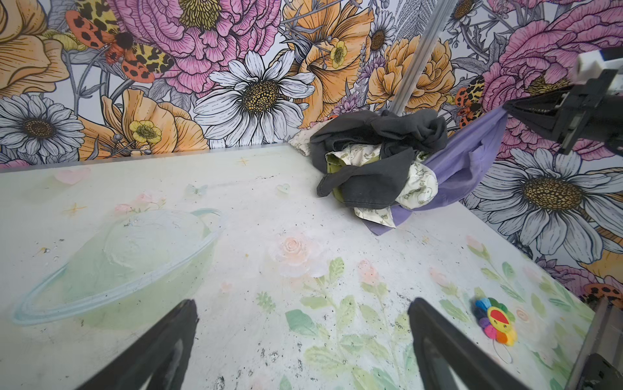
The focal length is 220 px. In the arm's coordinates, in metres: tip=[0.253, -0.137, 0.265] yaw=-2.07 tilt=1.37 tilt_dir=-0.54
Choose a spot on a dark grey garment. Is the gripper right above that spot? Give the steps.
Dark grey garment: at (371, 184)
Where the gripper would land: below the picture
Gap right in the picture ≈ 0.180 m
Gap up in the picture ≈ 0.320 m
Picture right, in the arm's axes = (cos(yaw), sin(yaw)) = (cos(-2.07), sin(-2.07)) = (-0.479, -0.878)
Picture up, in the arm's axes = (-sin(yaw), cos(yaw)) = (0.878, -0.479)
Move = gap right × picture right + gap up × picture up = 0.180 × (-0.479, -0.878) + 0.320 × (0.878, -0.479) = (0.195, -0.311) m
Target = tip + move = (0.253, -0.137) + (0.195, -0.311) = (0.448, -0.448) m
Length of the move = √(0.195² + (-0.311)²) = 0.367 m
Lined up (within 0.02 m)? 0.367 ≥ 0.02, so no
